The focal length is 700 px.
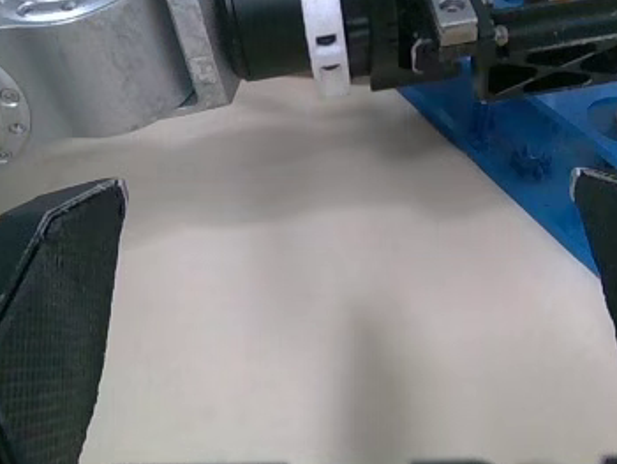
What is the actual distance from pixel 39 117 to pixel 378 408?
0.122 meters

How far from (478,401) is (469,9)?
0.336 ft

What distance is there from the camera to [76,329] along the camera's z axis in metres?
0.081

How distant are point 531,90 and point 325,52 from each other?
5.8cm

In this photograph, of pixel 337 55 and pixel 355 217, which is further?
pixel 355 217

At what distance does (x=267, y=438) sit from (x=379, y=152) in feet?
0.417

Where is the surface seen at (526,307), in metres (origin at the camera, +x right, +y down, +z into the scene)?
(0.066, 0.023, 0.214)

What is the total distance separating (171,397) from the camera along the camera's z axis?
0.633 ft

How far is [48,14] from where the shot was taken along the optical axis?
0.169 meters

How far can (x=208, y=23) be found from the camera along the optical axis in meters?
0.182

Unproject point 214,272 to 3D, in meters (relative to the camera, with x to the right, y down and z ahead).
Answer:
(-0.030, 0.013, 0.225)

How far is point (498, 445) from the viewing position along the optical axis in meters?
0.182

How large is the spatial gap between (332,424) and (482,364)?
46 millimetres

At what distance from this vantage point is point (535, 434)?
0.184 meters

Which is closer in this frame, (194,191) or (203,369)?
(203,369)

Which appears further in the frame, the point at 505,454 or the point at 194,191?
the point at 194,191

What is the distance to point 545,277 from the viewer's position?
0.223m

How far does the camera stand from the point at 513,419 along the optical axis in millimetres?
188

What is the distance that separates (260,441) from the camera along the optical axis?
184mm

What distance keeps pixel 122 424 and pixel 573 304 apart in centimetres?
13.6

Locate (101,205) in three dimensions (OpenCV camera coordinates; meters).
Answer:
(-0.028, -0.004, 0.093)
